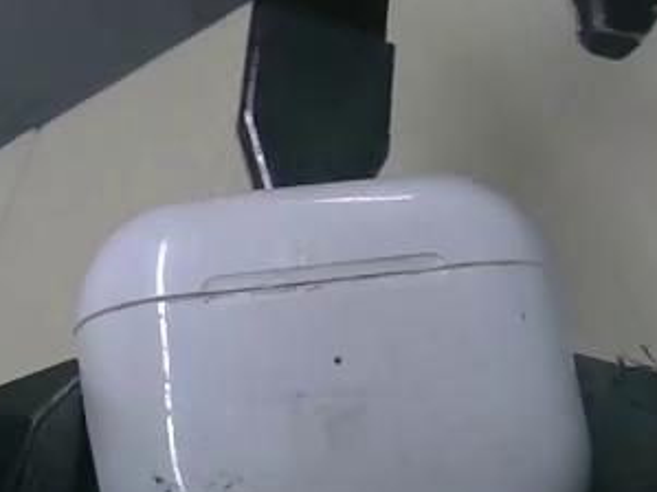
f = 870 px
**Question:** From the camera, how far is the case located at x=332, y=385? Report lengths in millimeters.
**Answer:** ~81 millimeters

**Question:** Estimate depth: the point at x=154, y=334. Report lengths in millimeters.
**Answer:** ~82 millimeters

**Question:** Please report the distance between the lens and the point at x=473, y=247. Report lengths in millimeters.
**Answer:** ~89 millimeters

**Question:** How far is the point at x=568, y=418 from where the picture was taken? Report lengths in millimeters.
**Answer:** ~85 millimeters

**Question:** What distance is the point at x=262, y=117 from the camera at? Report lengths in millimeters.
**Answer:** ~138 millimeters

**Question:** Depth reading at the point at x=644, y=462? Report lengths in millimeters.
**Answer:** ~77 millimeters

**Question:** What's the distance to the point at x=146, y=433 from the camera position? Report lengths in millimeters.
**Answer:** ~78 millimeters

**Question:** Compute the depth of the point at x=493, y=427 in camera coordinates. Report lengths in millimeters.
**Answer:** ~82 millimeters

